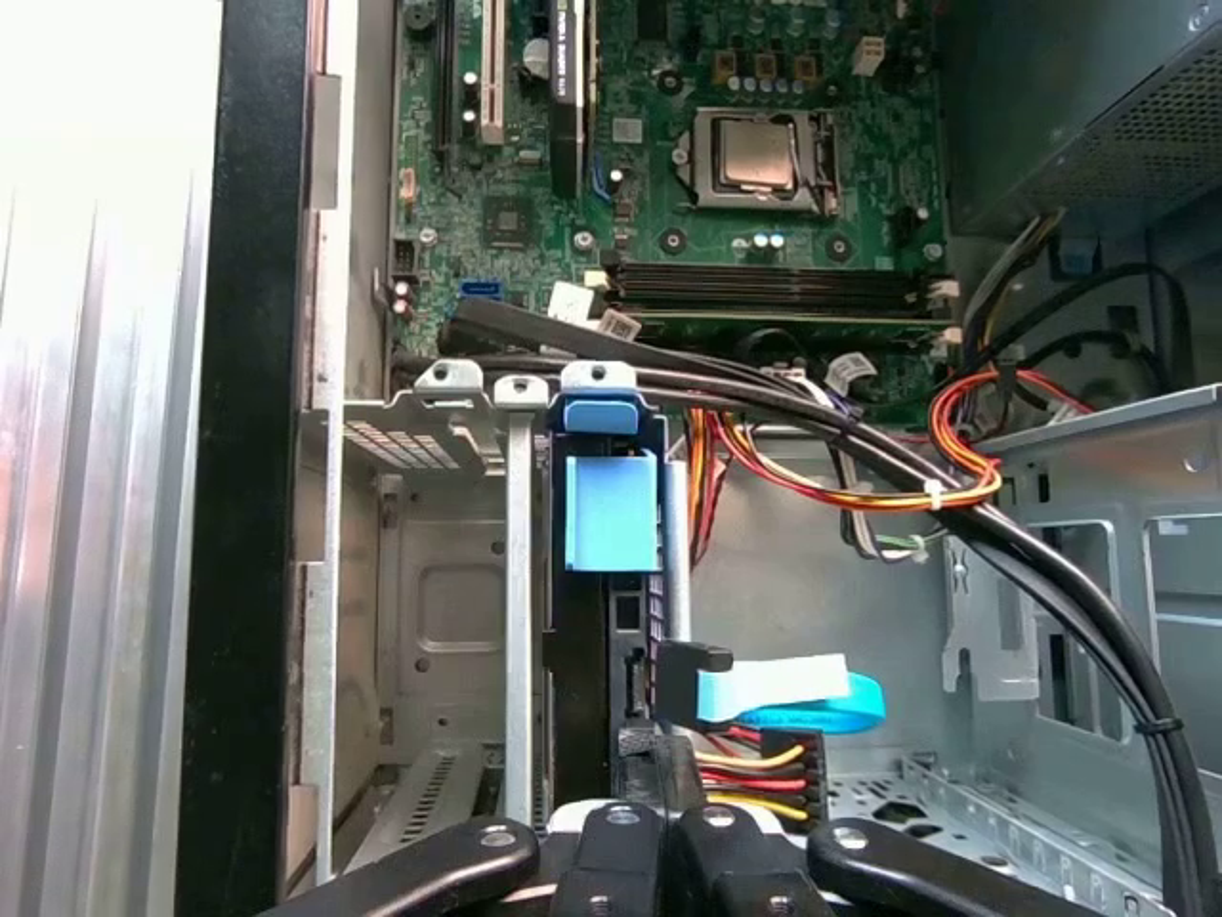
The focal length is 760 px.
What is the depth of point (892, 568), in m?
0.35
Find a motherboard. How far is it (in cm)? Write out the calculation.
Pixel: (718, 167)
Opposite edges: (396, 201), (942, 201)
Span in the image = 942 - 396 = 546 px
Real span ~ 24.9 cm
Distance from the camera = focal length * real span / span in the image = 760 * 24.9 / 546 = 34.7 cm
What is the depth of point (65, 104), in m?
0.34
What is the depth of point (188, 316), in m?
0.34
